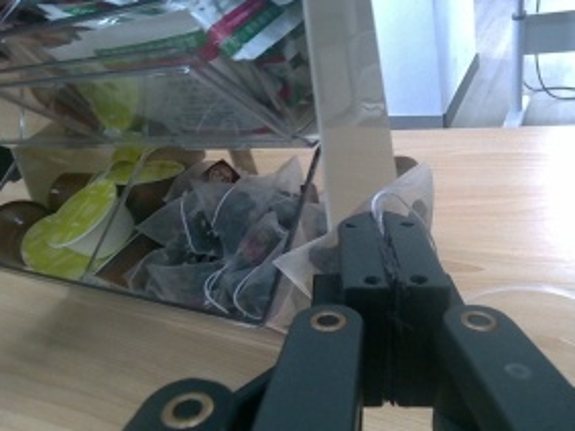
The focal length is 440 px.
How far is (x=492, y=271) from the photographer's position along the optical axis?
281 millimetres

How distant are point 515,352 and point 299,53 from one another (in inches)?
6.94

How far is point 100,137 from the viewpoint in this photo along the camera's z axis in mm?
298

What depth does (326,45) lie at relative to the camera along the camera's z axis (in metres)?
0.211

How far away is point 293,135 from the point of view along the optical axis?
8.46 inches

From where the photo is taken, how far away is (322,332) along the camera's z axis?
0.069 m

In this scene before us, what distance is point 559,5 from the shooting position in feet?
6.886

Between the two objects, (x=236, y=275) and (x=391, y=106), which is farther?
(x=391, y=106)

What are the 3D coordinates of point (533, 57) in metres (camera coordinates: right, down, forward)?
(1.230, -0.791, 2.088)

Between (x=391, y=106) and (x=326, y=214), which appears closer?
(x=326, y=214)

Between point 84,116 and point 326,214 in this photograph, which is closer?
point 326,214

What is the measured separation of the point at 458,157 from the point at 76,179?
331 mm

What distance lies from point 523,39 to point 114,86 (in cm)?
173.4

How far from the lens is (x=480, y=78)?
7.010ft

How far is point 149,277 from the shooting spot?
28.1 centimetres

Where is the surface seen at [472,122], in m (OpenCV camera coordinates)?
(0.781, -0.391, 1.792)

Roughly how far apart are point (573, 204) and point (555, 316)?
11.7 cm

